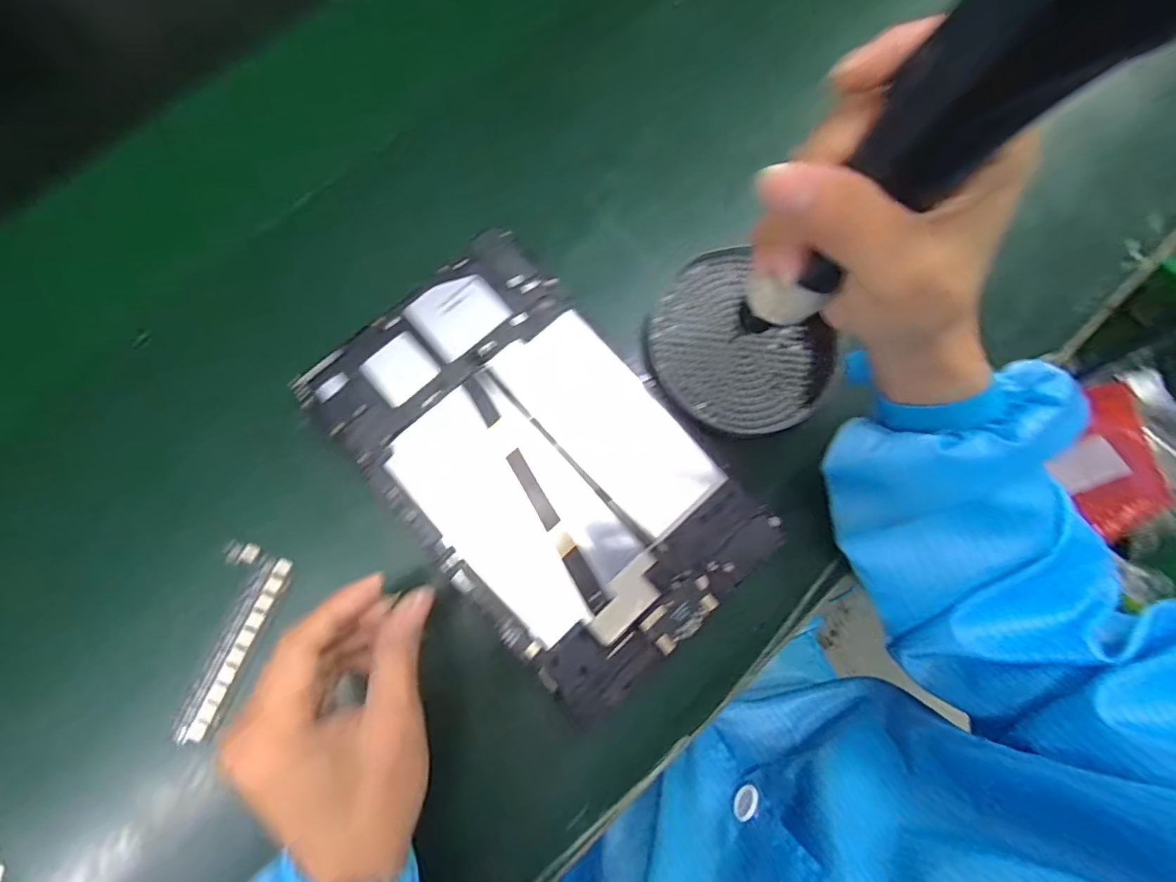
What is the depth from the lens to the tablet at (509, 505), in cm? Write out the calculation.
Edges: (392, 309), (692, 638)
True span across the view ≈ 24.4 cm
Span in pixels = √((692 − 392)² + (638 − 309)²) = 445 px
Focal length ≈ 540 px
Distance from the camera = focal length × true span ÷ span in pixels = 540 × 24.4 ÷ 445 = 29.6 cm
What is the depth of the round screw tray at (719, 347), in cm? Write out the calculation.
Edges: (668, 284), (808, 418)
True span across the view ≈ 11.7 cm
Span in pixels = √((808 − 668)² + (418 − 284)²) = 194 px
Distance from the camera = focal length × true span ÷ span in pixels = 540 × 11.7 ÷ 194 = 32.6 cm
